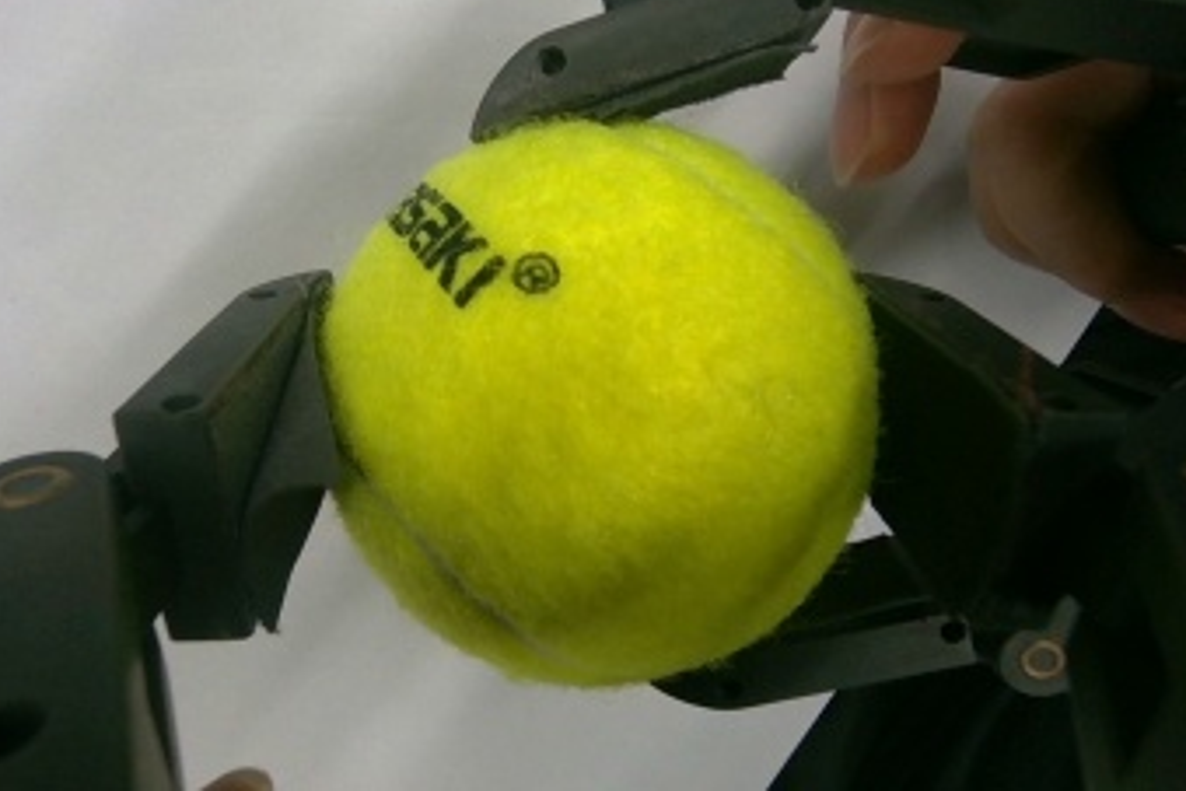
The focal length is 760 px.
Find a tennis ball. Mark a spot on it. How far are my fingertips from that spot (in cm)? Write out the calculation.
Where the fingertips would meet: pixel (586, 338), depth ≈ 10.8 cm
Tennis ball: pixel (596, 330), depth ≈ 5.9 cm
Ahead = object depth - fingertip depth = 5.9 - 10.8 = -4.9 cm
Right of the fingertips ≈ -0.1 cm
Down from the fingertips ≈ 0.1 cm
Distance = √(ahead² + right² + down²) = √((-4.9)² + (-0.1)² + 0.1²) = 4.9 cm
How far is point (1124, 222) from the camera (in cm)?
12.2
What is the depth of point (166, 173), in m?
0.151
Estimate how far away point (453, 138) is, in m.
0.163
